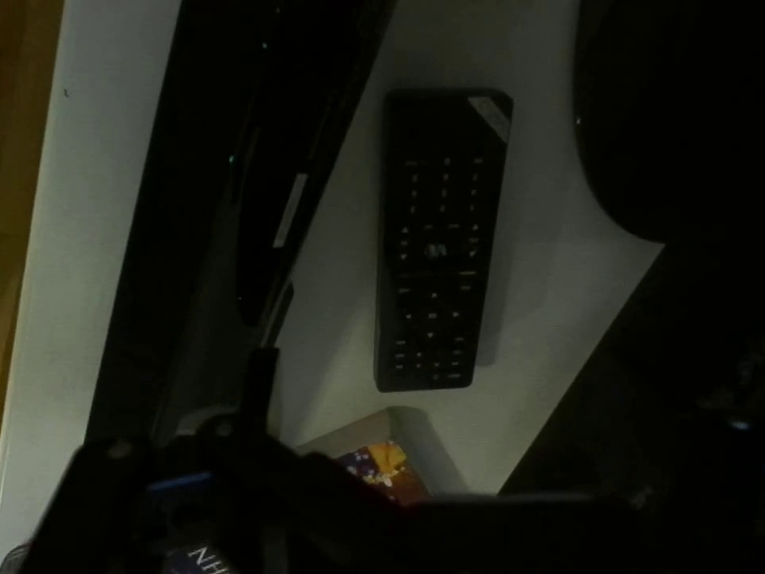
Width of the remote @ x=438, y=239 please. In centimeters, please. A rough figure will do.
6 cm
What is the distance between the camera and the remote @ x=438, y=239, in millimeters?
279 mm
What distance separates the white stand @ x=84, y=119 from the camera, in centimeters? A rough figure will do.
25 cm
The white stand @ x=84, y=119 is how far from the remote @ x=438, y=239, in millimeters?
168 mm
